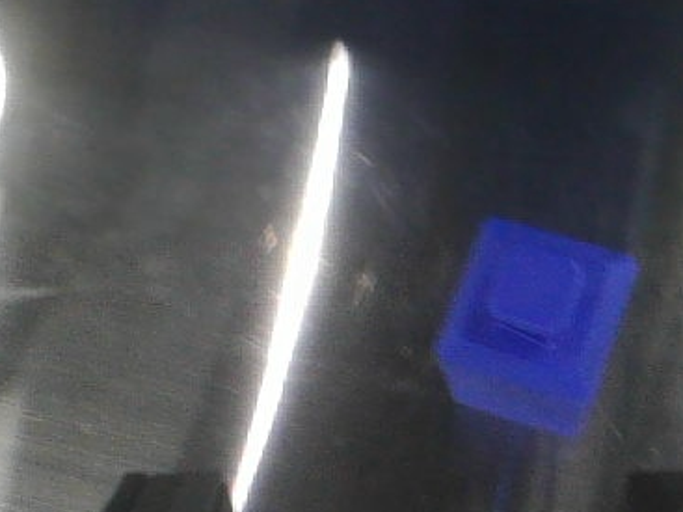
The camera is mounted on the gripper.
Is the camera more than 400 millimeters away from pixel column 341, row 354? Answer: No.
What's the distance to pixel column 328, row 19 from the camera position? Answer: 38.3 centimeters.
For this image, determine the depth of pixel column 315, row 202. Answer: 35.2 centimeters.
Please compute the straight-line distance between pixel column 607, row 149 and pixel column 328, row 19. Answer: 12.7 centimeters.
